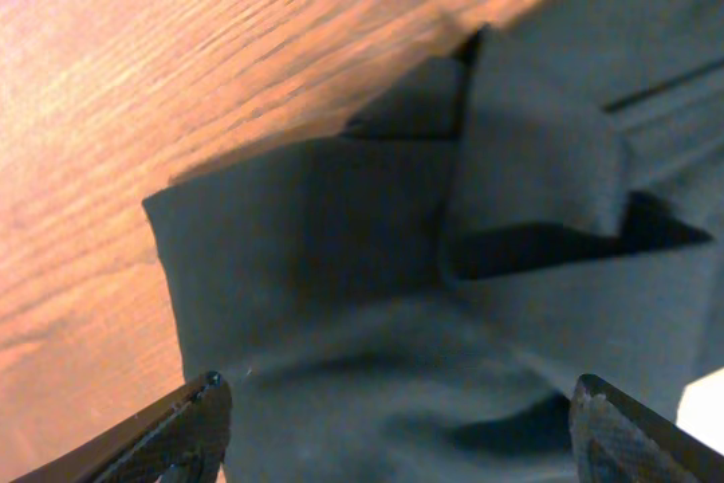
Is the gap between the fingertips and the dark fabric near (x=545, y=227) smaller than 60 millimetres?
a: Yes
b: No
Answer: b
